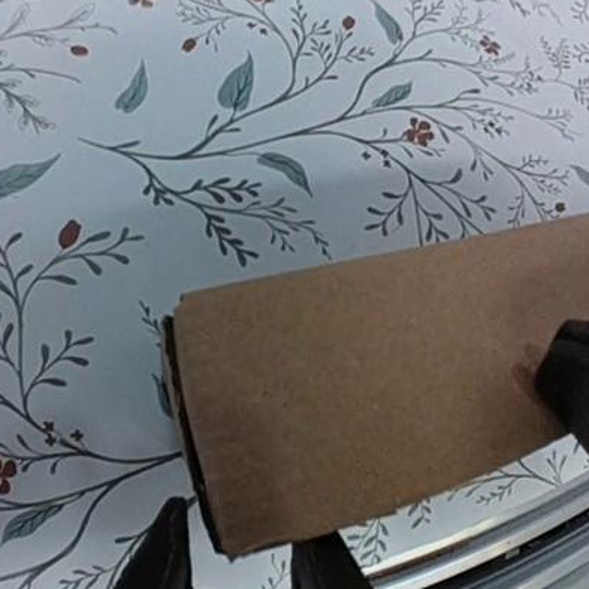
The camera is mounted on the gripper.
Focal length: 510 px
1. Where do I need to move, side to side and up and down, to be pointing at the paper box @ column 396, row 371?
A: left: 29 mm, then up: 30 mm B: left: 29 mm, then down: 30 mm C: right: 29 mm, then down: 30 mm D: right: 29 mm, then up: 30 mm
D
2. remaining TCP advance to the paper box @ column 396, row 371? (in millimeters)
12 mm
